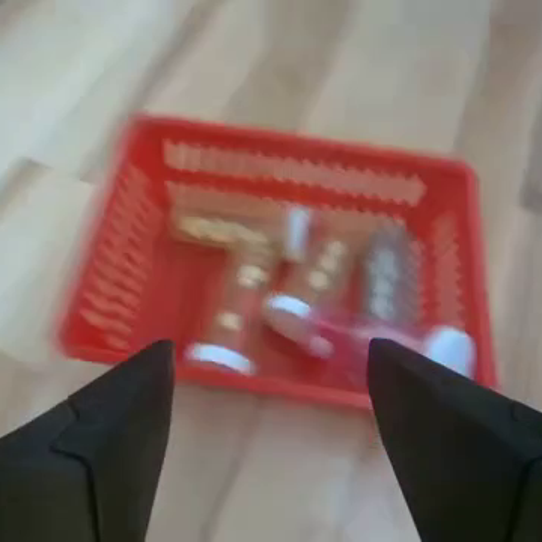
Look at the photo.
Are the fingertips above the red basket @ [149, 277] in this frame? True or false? False
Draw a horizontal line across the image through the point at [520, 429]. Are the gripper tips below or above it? Above
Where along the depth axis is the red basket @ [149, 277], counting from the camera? 245 mm
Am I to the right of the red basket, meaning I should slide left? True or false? True
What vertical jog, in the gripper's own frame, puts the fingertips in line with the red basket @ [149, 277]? Down 32 mm
